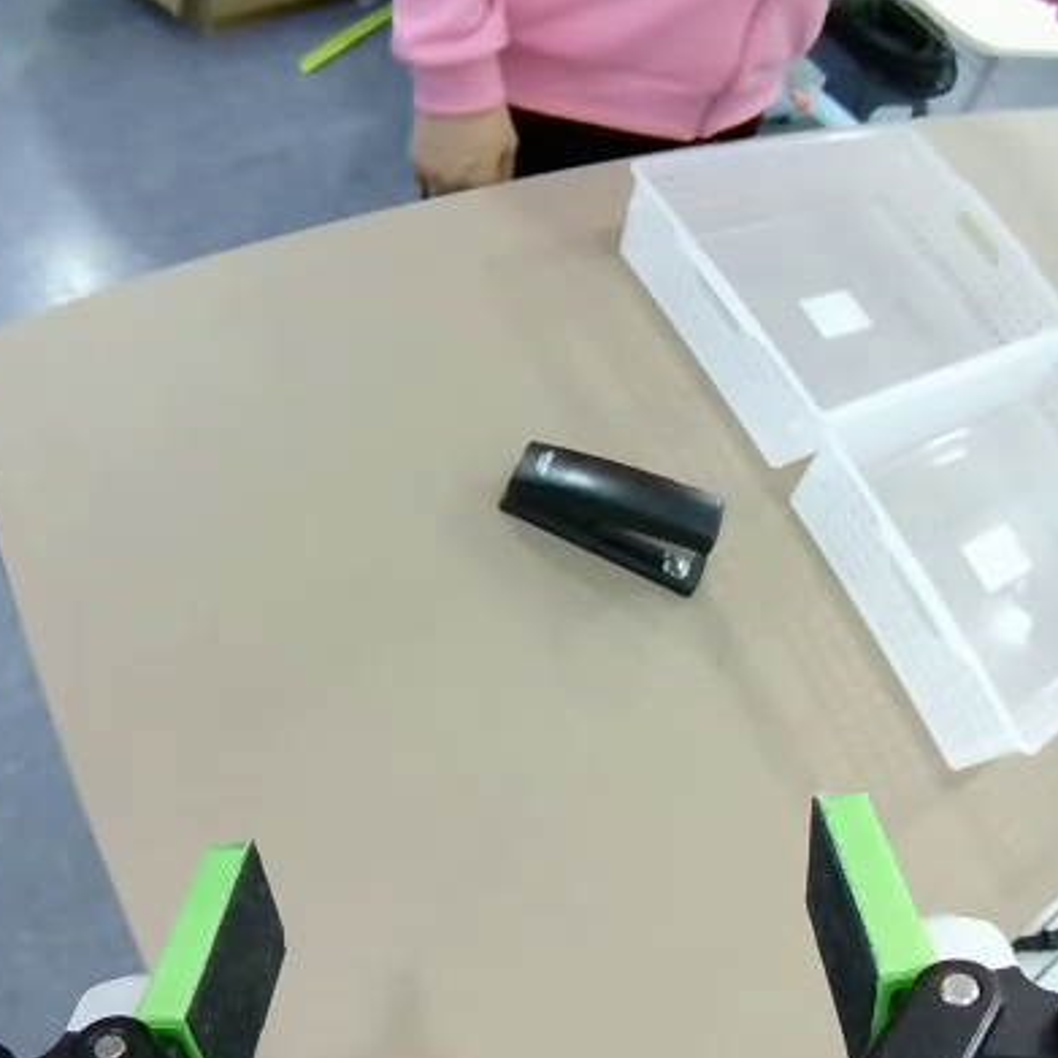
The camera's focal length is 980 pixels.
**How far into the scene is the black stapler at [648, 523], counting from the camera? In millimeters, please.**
That's 504 millimeters.

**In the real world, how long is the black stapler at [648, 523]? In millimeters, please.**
I'd say 112 millimeters.

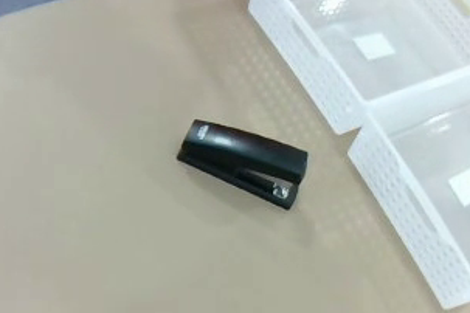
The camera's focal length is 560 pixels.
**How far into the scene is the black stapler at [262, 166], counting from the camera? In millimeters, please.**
That's 496 millimeters.

